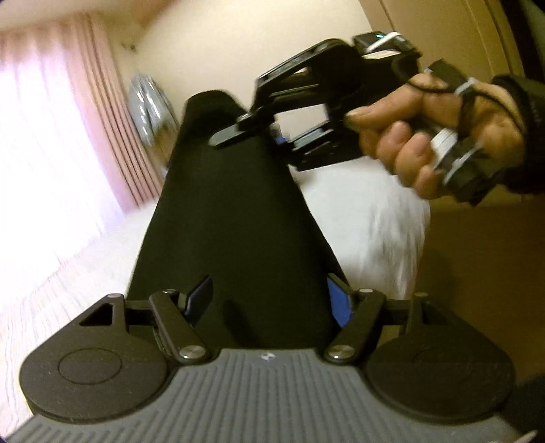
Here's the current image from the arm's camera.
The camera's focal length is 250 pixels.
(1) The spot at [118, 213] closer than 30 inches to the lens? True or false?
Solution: false
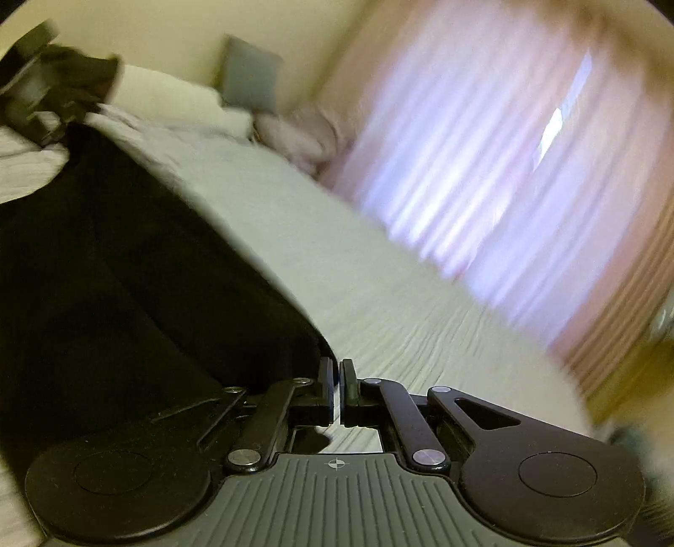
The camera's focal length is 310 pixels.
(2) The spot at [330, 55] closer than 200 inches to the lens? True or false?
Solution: true
